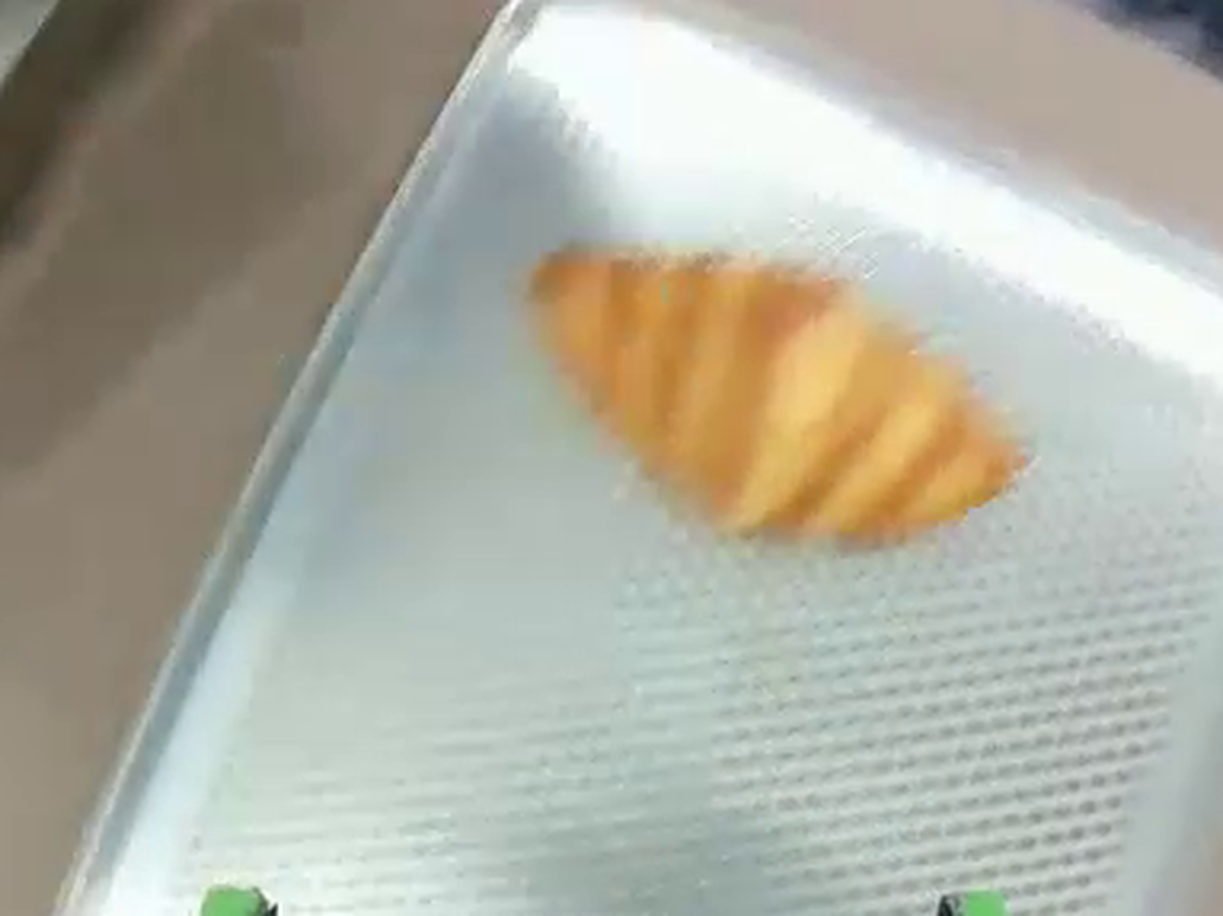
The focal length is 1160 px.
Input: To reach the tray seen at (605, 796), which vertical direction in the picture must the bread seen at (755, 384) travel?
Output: down
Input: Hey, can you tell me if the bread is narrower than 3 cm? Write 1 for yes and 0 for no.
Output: 0
